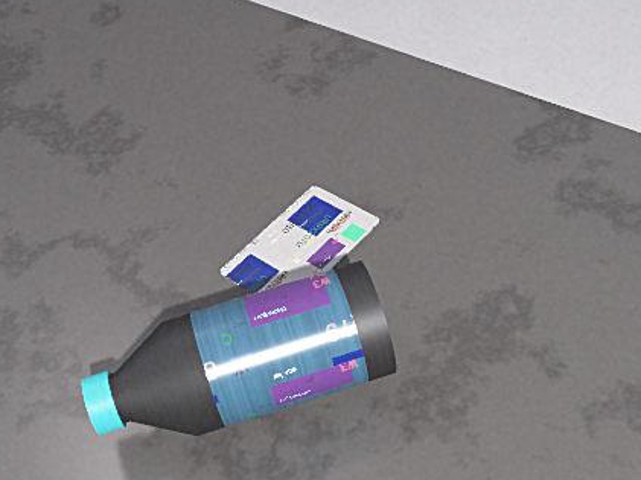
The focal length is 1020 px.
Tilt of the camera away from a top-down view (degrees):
44°
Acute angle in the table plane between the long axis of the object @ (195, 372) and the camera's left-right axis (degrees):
16°
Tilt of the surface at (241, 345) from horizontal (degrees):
25°
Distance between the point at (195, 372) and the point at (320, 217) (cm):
16.6 centimetres
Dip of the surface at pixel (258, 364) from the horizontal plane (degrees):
48°
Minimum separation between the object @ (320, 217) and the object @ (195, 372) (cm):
2.5 centimetres
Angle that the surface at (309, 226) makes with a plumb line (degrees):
90°
